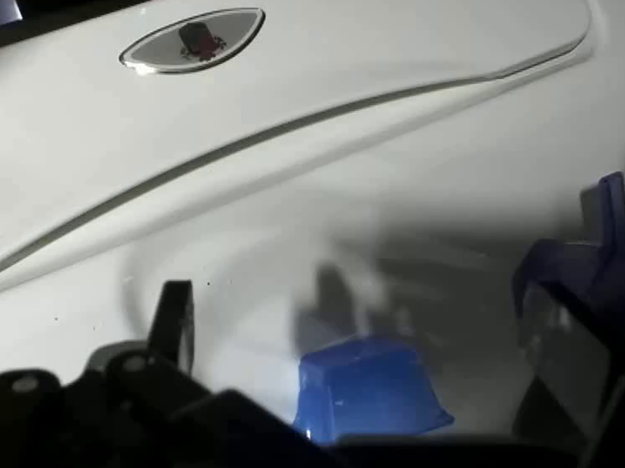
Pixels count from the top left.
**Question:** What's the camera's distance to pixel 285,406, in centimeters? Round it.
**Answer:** 37

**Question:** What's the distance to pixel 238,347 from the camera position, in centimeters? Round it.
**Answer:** 36

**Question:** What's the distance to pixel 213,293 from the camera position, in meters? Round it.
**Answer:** 0.35

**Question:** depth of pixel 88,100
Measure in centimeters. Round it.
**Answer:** 35

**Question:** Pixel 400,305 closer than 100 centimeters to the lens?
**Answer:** yes

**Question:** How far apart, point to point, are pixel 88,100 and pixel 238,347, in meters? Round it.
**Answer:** 0.17

